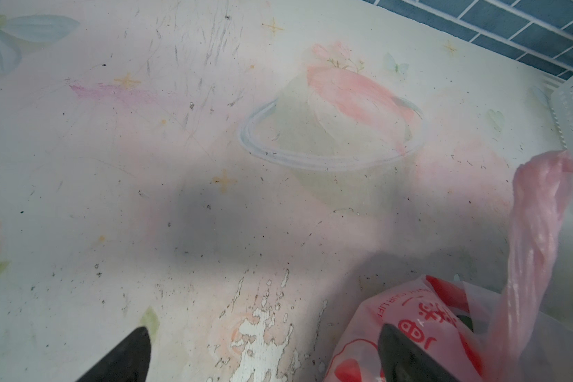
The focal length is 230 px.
**Could the gripper sweep through the whole right half of the photo and hit the part of the plastic bag at pixel [428, 305]?**
Yes

**If the camera image were mistakenly flipped horizontally, would the pale butterfly motif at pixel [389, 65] appear to the right or left of the gripper?**
Left

**To get the pale butterfly motif out of the picture by the shortest sideways route, do I slide it right or left?**
Right

**Is the part of the plastic bag at pixel [428, 305] lost if only the right half of the frame is kept?**
No

